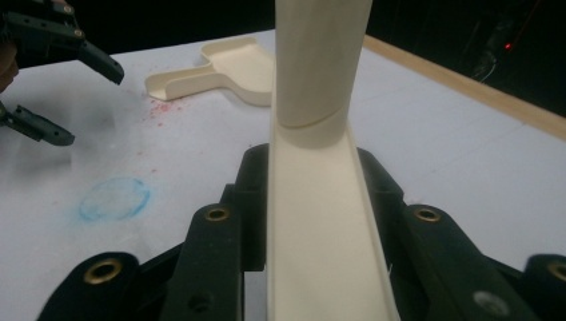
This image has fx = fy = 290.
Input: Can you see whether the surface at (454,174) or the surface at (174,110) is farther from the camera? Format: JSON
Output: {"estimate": "surface at (174,110)"}
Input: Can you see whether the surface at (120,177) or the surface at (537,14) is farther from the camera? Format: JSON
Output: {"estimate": "surface at (537,14)"}
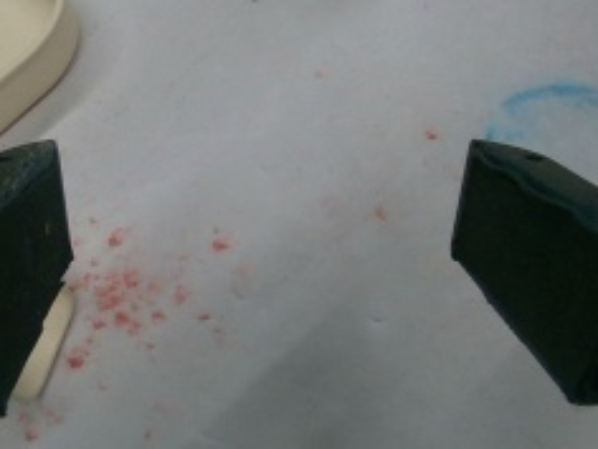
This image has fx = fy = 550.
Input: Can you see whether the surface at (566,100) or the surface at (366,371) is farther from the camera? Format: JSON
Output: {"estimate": "surface at (566,100)"}
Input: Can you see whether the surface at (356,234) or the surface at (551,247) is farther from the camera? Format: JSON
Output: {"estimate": "surface at (356,234)"}
